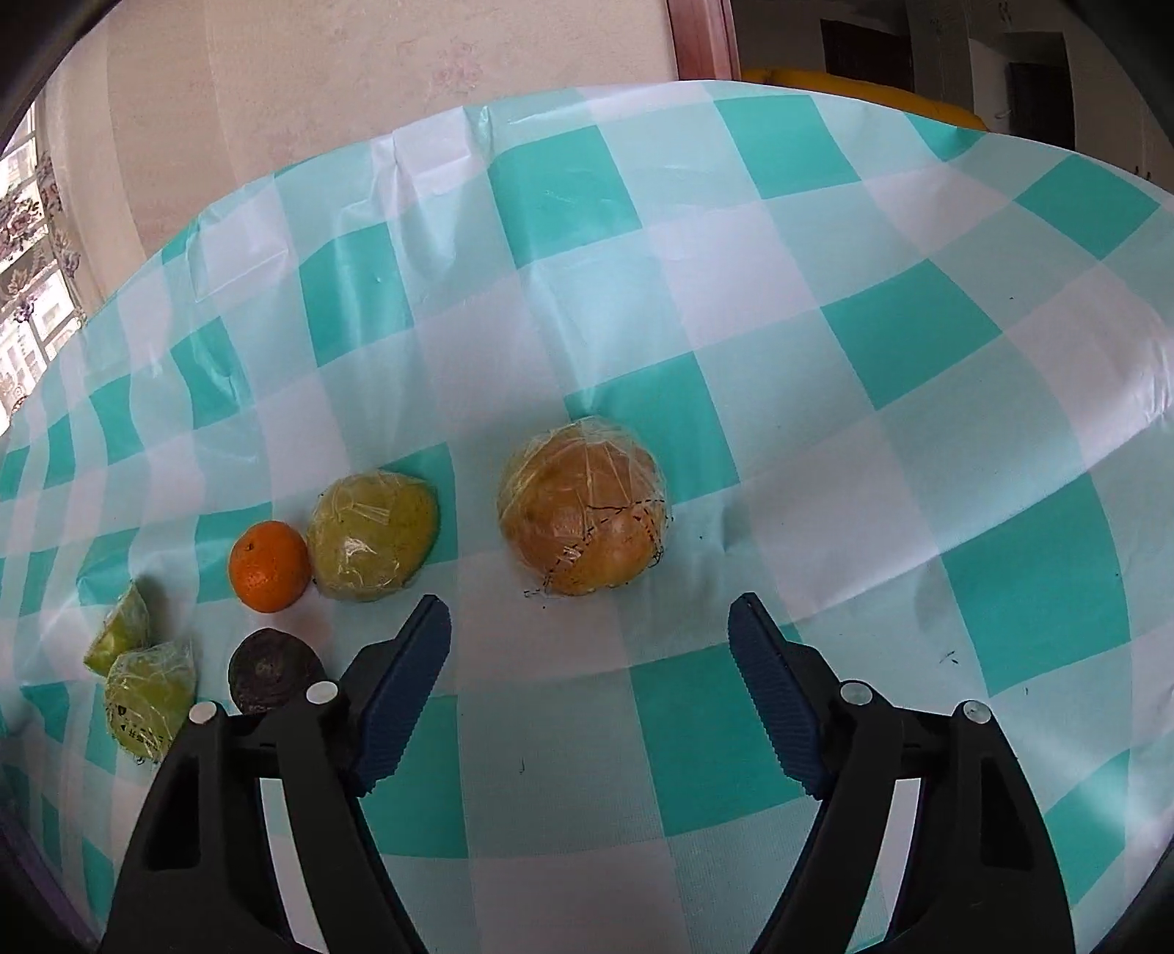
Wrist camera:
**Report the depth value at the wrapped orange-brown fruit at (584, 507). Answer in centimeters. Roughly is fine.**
Around 14 centimeters.

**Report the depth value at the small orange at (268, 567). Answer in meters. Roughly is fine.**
Around 0.15 meters.

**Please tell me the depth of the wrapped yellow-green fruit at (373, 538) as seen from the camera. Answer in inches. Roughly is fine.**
Around 6 inches.

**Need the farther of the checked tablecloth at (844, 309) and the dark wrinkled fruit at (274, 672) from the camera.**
The checked tablecloth.

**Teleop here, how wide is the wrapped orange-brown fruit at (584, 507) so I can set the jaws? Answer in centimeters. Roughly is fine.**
Around 6 centimeters.

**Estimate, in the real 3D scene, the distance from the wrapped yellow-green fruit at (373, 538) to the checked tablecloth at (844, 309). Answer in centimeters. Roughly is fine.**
Around 21 centimeters.

